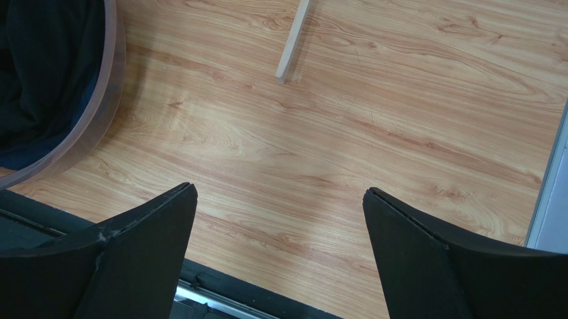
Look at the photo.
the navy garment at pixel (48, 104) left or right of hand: Left.
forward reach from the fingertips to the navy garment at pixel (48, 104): 0.193 meters.
